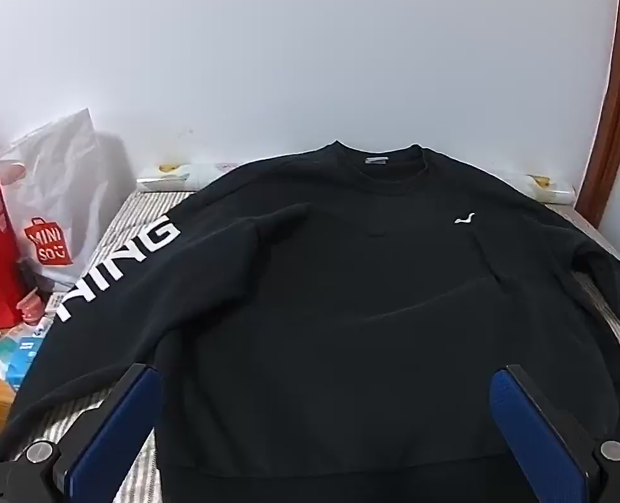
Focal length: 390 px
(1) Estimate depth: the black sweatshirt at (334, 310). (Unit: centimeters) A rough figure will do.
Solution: 44 cm or so.
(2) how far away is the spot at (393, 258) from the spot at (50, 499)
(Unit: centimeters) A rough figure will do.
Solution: 50 cm
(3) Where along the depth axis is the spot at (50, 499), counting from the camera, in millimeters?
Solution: It's roughly 49 mm from the lens.
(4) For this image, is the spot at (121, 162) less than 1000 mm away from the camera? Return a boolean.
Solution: True
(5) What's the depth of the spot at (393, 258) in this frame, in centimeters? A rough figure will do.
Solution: I'd estimate 52 cm.
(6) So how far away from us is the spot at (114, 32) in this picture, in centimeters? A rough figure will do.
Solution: I'd say 55 cm.
